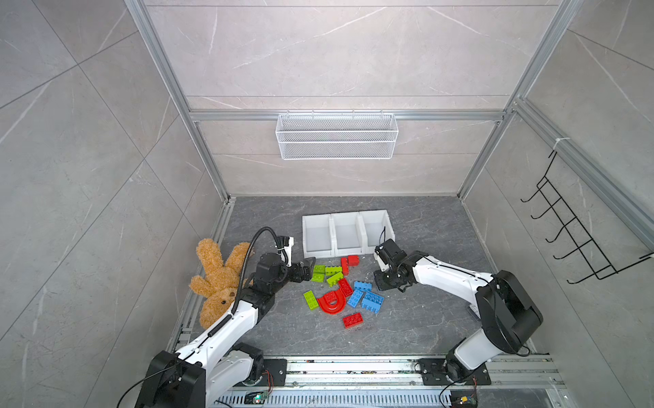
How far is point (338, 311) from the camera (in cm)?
86.9
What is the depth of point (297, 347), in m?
0.80
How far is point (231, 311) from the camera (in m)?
0.54
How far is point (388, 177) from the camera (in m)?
1.20
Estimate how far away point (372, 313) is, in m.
0.86
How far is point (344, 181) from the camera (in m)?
1.20
